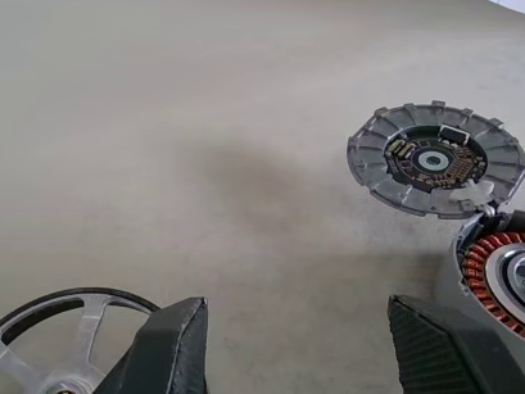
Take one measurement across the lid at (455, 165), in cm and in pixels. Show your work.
Physical span ≈ 8.6 cm
Endpoints: (353, 136), (519, 184)
Apparent span = √((519 - 353)² + (184 - 136)²) = 173 px
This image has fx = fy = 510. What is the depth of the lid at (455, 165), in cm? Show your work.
Depth = focal length × physical span / apparent span = 510 × 8.6 / 173 = 25.4 cm
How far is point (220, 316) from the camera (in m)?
0.212
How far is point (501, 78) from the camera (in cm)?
40.7
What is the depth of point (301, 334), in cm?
21.0
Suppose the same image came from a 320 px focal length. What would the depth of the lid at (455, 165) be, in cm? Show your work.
Depth = focal length × physical span / apparent span = 320 × 8.6 / 173 = 15.9 cm
